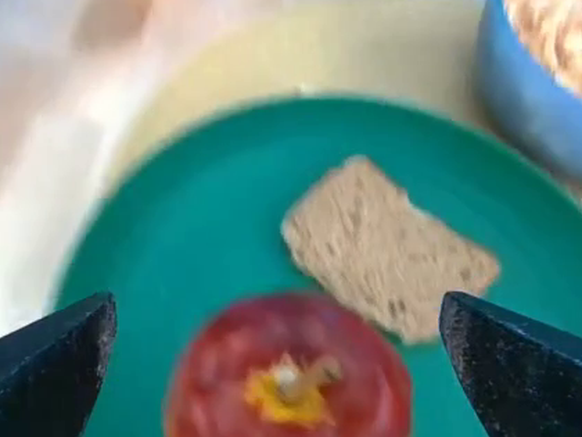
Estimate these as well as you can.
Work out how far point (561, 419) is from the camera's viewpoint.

77 mm

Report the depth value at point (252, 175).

244 mm

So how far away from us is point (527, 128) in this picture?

260 mm

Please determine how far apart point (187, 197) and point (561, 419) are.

186 mm

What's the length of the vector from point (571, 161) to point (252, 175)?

167 mm

